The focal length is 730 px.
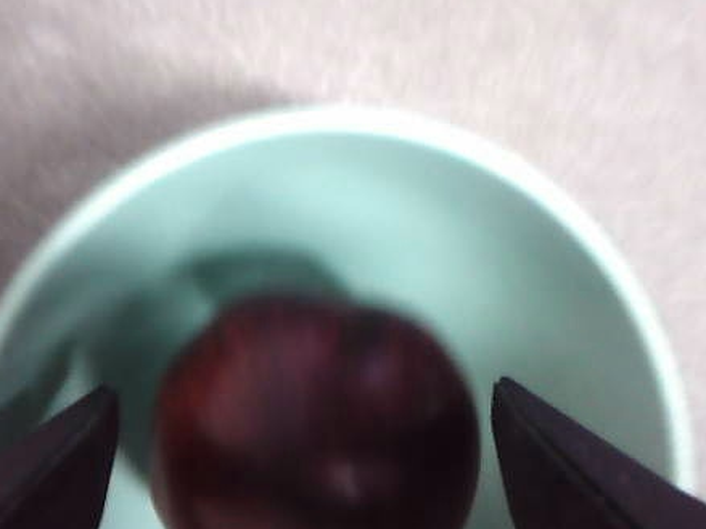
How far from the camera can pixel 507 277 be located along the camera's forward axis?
0.154 meters

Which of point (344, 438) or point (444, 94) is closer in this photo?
point (344, 438)

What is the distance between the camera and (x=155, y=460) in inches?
5.26

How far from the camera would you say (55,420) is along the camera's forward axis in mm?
106

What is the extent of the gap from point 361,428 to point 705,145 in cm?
13.6

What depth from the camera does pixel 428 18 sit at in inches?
7.41

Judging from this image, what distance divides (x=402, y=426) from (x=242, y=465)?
27mm

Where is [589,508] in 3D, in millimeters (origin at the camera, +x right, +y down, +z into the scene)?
(28, 29, 91)

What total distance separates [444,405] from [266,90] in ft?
0.304

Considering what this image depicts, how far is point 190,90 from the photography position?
17.6cm

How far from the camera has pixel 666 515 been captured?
84 millimetres

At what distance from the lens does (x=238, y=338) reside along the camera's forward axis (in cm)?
12.8

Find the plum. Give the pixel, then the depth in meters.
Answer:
(320, 444), 0.118 meters

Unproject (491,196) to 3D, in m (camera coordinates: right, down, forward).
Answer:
(0.025, -0.013, 0.136)

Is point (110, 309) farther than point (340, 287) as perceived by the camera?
No

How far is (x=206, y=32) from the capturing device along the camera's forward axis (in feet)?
0.581

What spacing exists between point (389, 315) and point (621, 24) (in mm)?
116

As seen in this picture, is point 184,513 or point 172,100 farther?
point 172,100
